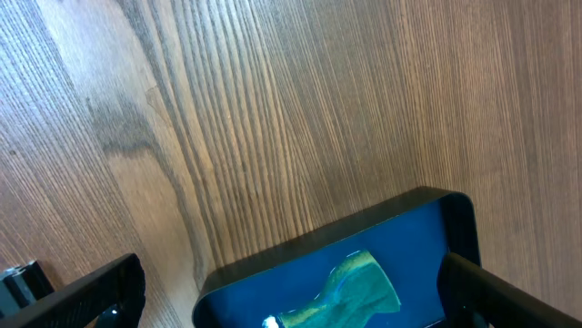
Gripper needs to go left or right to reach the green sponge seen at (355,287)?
right
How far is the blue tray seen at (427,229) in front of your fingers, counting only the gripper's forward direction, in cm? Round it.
about 18 cm
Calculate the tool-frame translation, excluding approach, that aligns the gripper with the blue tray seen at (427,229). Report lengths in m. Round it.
right 0.14 m, down 0.13 m
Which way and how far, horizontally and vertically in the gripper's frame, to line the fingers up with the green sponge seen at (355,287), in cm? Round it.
right 6 cm, down 15 cm
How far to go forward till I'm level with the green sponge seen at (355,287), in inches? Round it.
about 5 in
